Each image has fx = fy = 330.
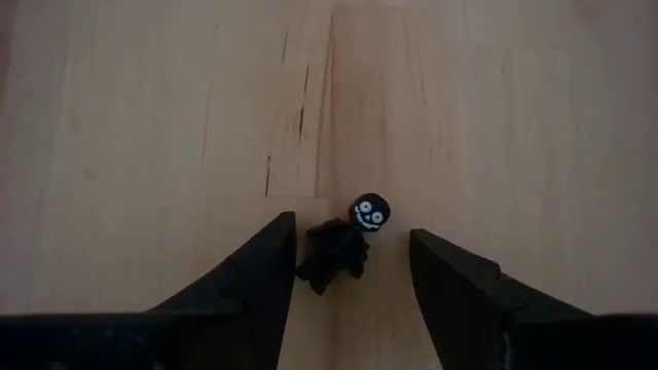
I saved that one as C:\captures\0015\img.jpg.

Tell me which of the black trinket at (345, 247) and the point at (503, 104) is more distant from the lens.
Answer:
The point at (503, 104)
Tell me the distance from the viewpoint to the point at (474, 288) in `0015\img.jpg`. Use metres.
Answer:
Approximately 0.069 meters
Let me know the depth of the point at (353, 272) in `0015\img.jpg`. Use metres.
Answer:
Approximately 0.098 meters
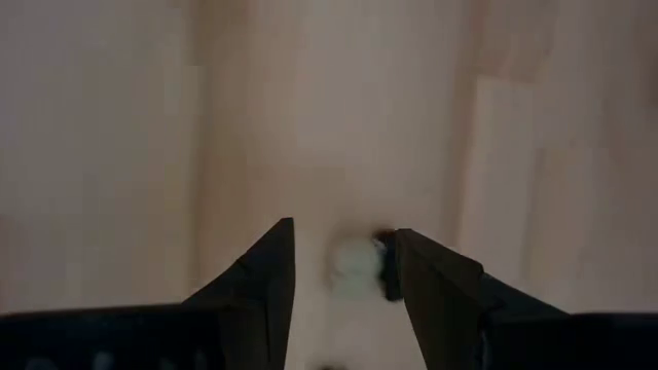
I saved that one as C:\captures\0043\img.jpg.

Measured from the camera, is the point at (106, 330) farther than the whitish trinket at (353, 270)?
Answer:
No
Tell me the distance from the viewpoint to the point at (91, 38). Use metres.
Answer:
Approximately 0.128 meters
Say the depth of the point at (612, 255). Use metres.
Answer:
Approximately 0.219 meters
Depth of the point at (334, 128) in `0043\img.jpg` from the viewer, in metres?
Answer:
Approximately 0.159 meters
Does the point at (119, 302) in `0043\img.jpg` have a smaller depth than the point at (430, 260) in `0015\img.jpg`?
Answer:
No
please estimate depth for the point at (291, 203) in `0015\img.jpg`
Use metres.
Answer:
Approximately 0.103 meters
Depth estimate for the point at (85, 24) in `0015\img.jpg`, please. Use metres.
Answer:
Approximately 0.110 meters
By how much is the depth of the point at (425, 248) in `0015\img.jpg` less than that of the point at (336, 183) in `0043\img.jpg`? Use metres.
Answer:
0.069 meters
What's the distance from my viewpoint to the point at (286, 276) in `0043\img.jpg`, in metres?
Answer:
Approximately 0.071 meters
